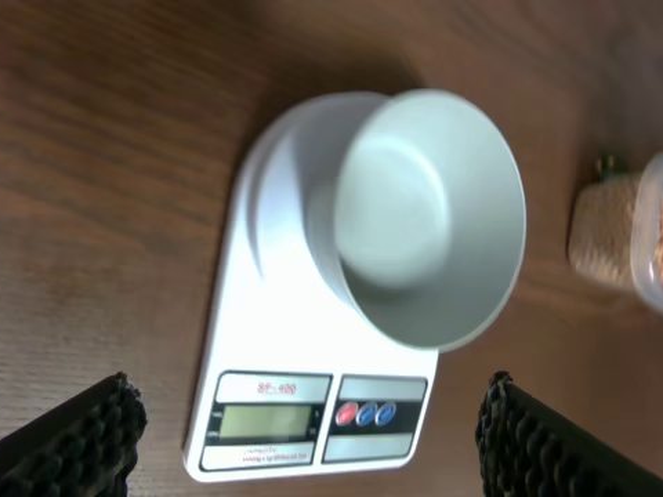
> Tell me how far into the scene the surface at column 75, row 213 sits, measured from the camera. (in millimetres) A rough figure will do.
206
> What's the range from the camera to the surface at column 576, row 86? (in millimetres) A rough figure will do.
403
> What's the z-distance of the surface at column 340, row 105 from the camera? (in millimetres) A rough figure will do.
236
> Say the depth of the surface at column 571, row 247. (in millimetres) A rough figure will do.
397
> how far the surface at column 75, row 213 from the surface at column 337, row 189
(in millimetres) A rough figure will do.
125
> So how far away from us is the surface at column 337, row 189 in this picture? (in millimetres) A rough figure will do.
182
